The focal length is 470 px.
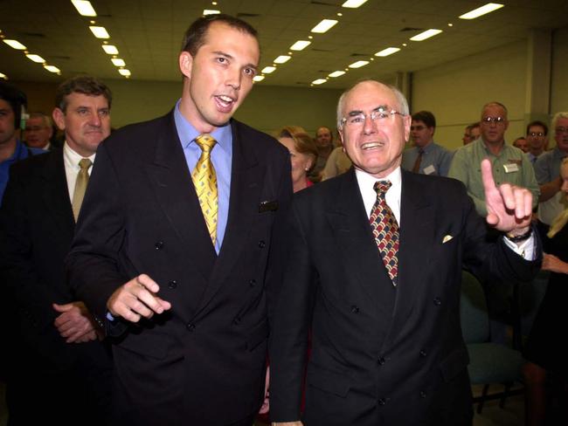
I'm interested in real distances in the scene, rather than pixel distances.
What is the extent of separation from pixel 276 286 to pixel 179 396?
51 cm

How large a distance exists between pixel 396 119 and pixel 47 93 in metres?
21.6

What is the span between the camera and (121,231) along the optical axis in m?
1.58

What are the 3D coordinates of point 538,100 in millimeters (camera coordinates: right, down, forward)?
(6186, -2727, 11312)

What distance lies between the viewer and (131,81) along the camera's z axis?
19.6m

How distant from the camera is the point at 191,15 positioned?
9.89m

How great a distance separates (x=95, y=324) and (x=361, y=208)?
4.55 feet

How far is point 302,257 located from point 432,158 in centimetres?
502

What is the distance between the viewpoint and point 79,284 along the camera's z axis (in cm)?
149

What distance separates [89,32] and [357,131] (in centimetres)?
1170

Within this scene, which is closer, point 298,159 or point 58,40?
point 298,159

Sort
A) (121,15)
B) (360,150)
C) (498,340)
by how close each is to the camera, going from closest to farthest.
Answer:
(360,150), (498,340), (121,15)

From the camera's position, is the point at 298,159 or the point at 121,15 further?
the point at 121,15

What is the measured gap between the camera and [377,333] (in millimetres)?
1560

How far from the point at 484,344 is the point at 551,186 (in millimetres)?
2793

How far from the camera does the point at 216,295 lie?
5.09 ft

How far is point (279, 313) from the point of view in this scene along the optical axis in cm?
167

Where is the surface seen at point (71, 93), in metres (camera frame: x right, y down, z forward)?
(-1.15, -0.64, 2.51)

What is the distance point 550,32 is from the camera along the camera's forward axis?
11.2 metres

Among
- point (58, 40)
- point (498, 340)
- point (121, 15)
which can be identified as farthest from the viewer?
point (58, 40)

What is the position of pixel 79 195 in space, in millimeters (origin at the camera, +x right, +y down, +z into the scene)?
(-987, -87, 2254)

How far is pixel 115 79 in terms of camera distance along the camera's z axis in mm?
19422

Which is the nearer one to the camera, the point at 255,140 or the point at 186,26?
the point at 255,140
